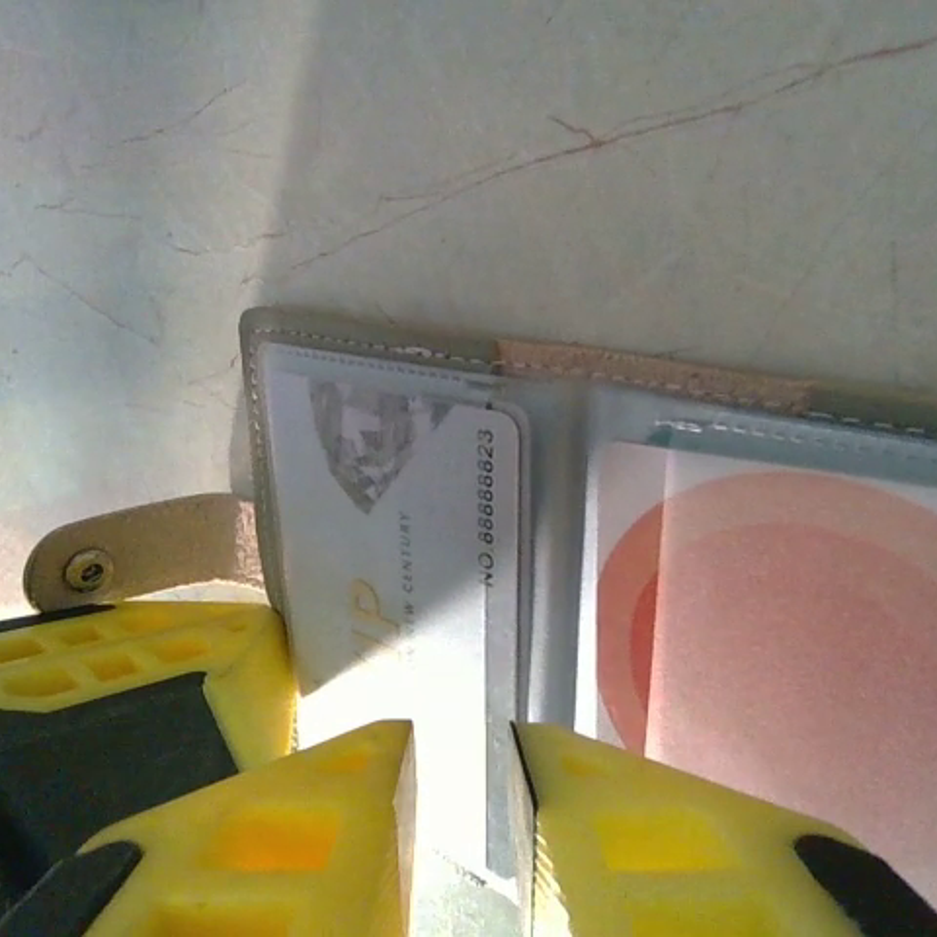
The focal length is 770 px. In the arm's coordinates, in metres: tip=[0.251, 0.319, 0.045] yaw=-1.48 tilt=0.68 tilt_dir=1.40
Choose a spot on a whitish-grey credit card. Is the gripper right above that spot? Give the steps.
Whitish-grey credit card: at (397, 487)
Where the gripper would land: (595, 649)
Offset right in the picture ≈ -0.037 m
Offset up in the picture ≈ 0.019 m
Picture right, in the arm's axes = (cos(yaw), sin(yaw)) = (cos(-1.48), sin(-1.48)) = (0.091, -0.996)
Picture up, in the arm's axes = (-sin(yaw), cos(yaw)) = (0.996, 0.091)
Move = offset right × picture right + offset up × picture up = -0.037 × (0.091, -0.996) + 0.019 × (0.996, 0.091) = (0.016, 0.039) m
Target = tip + move = (0.251, 0.319) + (0.016, 0.039) = (0.267, 0.358) m
Length of the move = √(0.016² + 0.039²) = 0.042 m
Lined up (within 0.02 m)? 0.042 ≥ 0.02, so no
